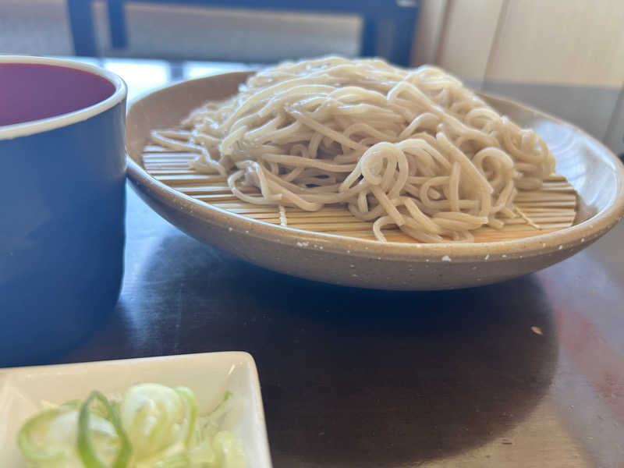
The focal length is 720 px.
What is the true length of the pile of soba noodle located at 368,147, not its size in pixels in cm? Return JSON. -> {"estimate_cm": 16.7}
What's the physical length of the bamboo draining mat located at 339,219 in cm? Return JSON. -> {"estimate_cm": 17.8}
